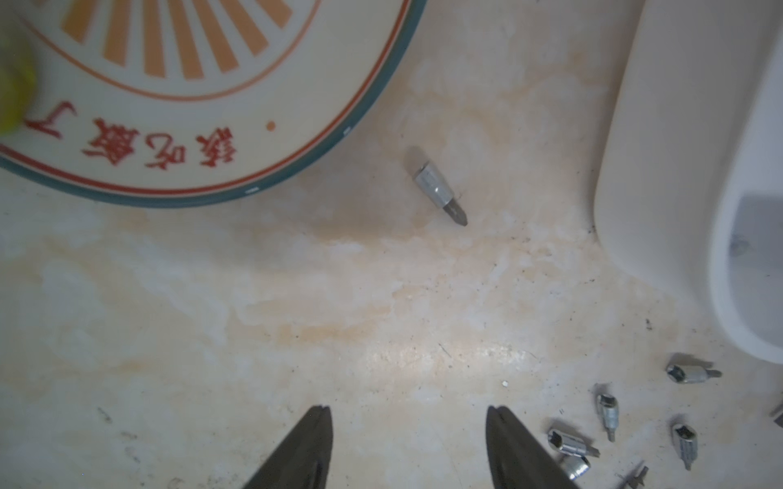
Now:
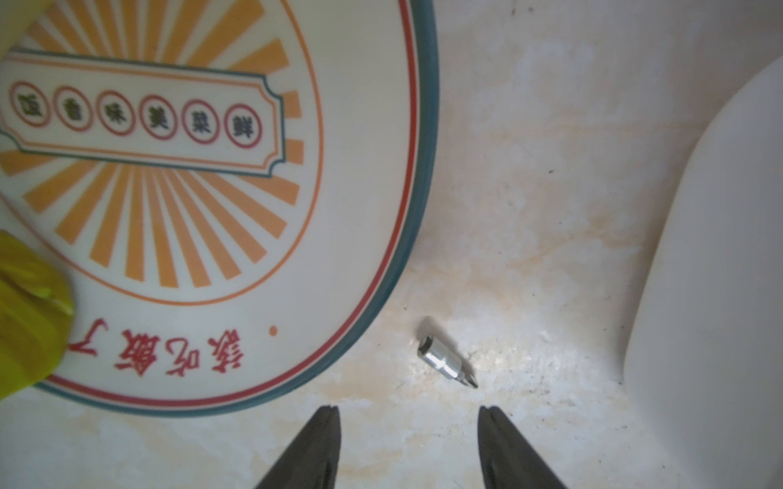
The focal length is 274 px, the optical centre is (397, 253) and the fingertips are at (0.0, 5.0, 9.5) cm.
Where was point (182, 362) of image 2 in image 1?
[165, 157]
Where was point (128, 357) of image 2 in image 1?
[100, 146]
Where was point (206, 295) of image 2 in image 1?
[197, 89]
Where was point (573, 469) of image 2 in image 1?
[548, 328]
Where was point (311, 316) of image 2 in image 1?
[313, 110]
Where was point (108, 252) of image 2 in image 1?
[84, 26]
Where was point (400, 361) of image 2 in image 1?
[394, 197]
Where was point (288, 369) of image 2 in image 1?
[280, 160]
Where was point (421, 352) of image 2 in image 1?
[415, 176]
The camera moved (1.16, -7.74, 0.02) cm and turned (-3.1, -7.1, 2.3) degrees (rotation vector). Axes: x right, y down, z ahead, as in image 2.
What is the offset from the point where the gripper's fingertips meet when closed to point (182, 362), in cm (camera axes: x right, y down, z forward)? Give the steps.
Match in image 1: (165, 157)
Lens distortion: small
Without the rotation = (165, 157) rotated by (3.1, 7.1, -2.3) degrees = (211, 158)
Shift in y = 158 - 362 = -204 px
Pixels from centre = 158 - 253 = -95 px
Depth = (focal length · move down - pixels from centre · move ahead) / shift = (274 · (-7.74) - (-95) · 0.02) / (-204) = (-2120.76 - (-1.9)) / (-204) = -2118.86 / (-204) = 10.4 cm
Right of the camera ≈ -8.2 cm
Down from the camera ≈ 3.9 cm
From the fingertips = (right, down, depth) - fingertips = (-8.2, 3.9, 10.4) - (0.0, 5.0, 9.5) = (-8.2, -1.1, 0.9) cm
If I closed now, would that point be between the fingertips? no
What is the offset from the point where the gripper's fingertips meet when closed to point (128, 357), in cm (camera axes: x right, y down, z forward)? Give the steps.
Match in image 1: (100, 146)
Lens distortion: small
Without the rotation = (100, 146) rotated by (3.1, 7.1, -2.3) degrees = (157, 152)
Shift in y = 152 - 357 = -205 px
Pixels from centre = 152 - 253 = -101 px
Depth = (focal length · move down - pixels from centre · move ahead) / shift = (274 · (-7.74) - (-101) · 0.02) / (-205) = (-2120.76 - (-2.02)) / (-205) = -2118.74 / (-205) = 10.3 cm
Right of the camera ≈ -10.2 cm
Down from the camera ≈ 3.7 cm
From the fingertips = (right, down, depth) - fingertips = (-10.2, 3.7, 10.3) - (0.0, 5.0, 9.5) = (-10.2, -1.3, 0.8) cm
If I closed now, would that point be between the fingertips? no
